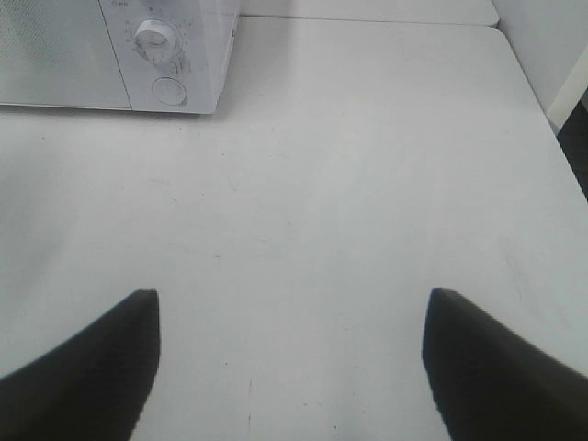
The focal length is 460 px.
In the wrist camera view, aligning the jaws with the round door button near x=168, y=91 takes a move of 126 mm to the left and 8 mm up.
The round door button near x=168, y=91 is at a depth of 492 mm.
